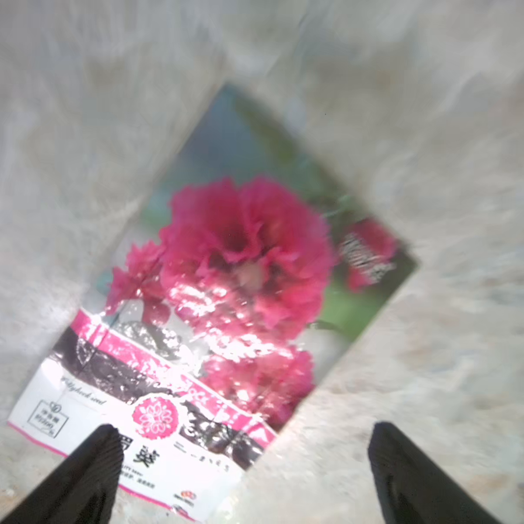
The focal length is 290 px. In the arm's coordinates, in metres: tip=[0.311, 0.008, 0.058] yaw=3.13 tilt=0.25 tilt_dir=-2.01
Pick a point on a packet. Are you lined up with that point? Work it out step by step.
Packet: at (257, 268)
Spot straight below the gripper: (234, 356)
Error right in the picture ≈ 0.011 m
Error up in the picture ≈ 0.040 m
Picture right, in the arm's axes = (cos(yaw), sin(yaw)) = (cos(3.13), sin(3.13)) = (-1.000, 0.012)
Picture up, in the arm's axes = (-sin(yaw), cos(yaw)) = (-0.012, -1.000)
Move = error right · picture right + error up · picture up = 0.011 · (-1.000, 0.012) + 0.040 · (-0.012, -1.000) = (-0.011, -0.040) m
Target = tip + move = (0.311, 0.008) + (-0.011, -0.040) = (0.300, -0.032) m
Length of the move = √((-0.011)² + (-0.040)²) = 0.041 m
Lined up (within 0.02 m)? 0.041 ≥ 0.02, so no
